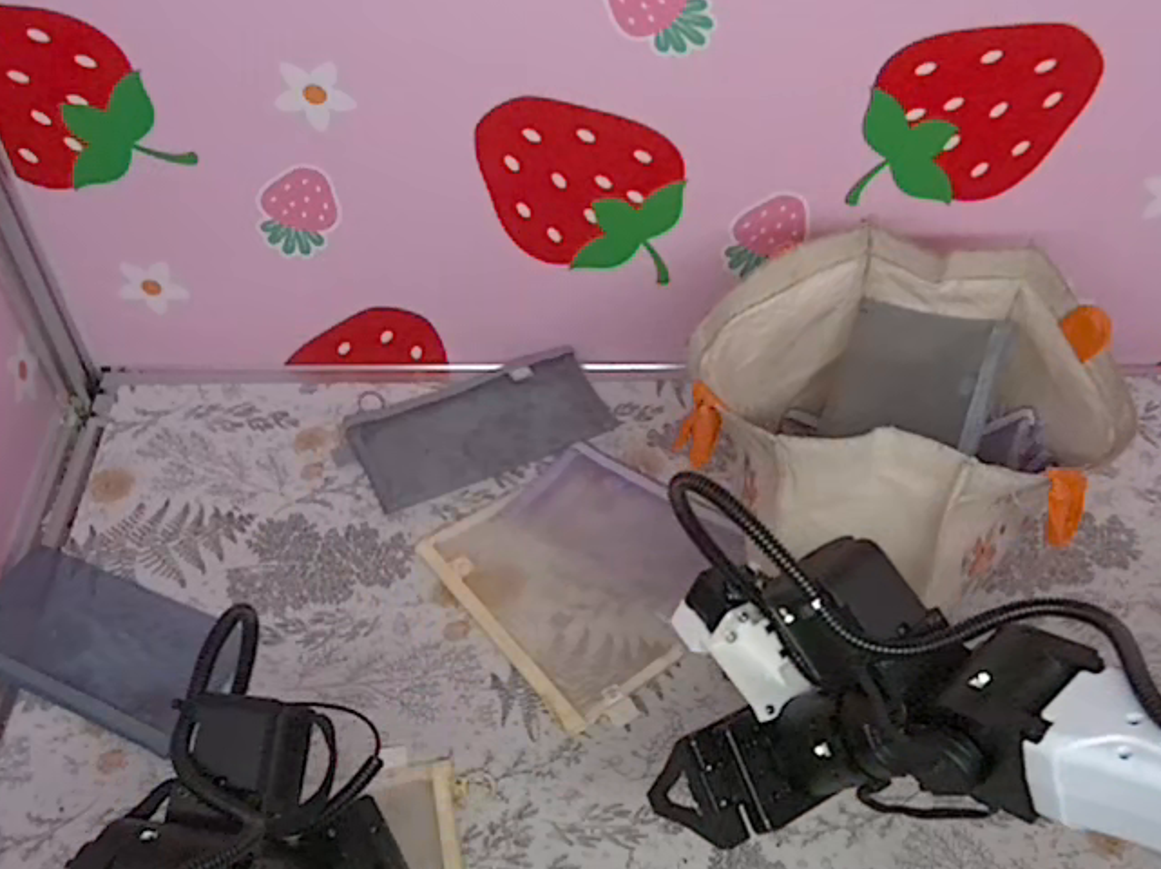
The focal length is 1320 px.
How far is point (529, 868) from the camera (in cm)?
93.3
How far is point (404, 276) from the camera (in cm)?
118.8
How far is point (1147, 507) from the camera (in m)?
1.147
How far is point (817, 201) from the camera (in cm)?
113.9
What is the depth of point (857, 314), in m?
1.060
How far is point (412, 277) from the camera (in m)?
1.197
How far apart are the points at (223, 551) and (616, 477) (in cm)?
34.0
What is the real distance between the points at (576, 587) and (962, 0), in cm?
54.2
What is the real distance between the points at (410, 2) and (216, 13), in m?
0.148
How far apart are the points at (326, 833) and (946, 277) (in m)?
0.597
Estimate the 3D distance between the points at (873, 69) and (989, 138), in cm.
12.3
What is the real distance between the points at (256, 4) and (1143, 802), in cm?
83.1
